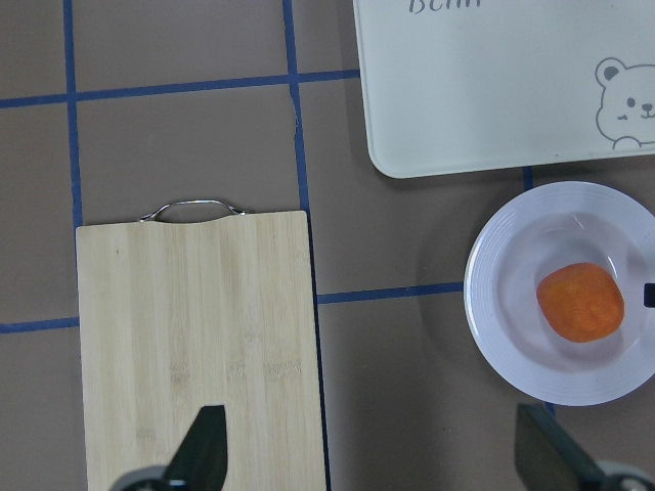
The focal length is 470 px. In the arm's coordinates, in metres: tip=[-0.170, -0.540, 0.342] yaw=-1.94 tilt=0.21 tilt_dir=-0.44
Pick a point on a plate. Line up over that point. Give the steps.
Plate: at (558, 225)
Going straight down, the gripper lands at: (340, 333)
Offset right in the image ≈ 0.226 m
Offset up in the image ≈ 0.108 m
Image right, in the arm's axes = (cos(yaw), sin(yaw)) = (cos(-1.94), sin(-1.94)) = (-0.361, -0.933)
Image up, in the arm's axes = (-sin(yaw), cos(yaw)) = (0.933, -0.361)
Move = offset right × image right + offset up × image up = 0.226 × (-0.361, -0.933) + 0.108 × (0.933, -0.361) = (0.019, -0.250) m
Goal = tip + move = (-0.170, -0.540) + (0.019, -0.250) = (-0.151, -0.790) m
Length of the move = √(0.019² + (-0.250)²) = 0.251 m
Already lined up (within 0.02 m)? 0.251 ≥ 0.02, so no
